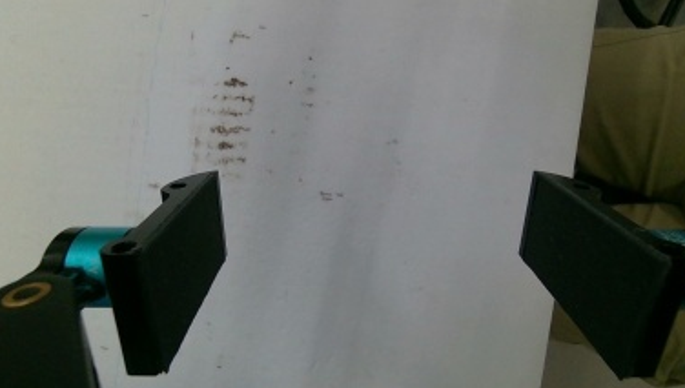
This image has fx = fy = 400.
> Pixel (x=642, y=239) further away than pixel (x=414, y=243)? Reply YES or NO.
NO.
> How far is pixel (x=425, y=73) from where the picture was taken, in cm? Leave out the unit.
26.7
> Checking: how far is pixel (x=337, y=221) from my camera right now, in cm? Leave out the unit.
27.5
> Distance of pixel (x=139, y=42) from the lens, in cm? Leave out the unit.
28.1
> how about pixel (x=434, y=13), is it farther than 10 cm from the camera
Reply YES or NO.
YES.
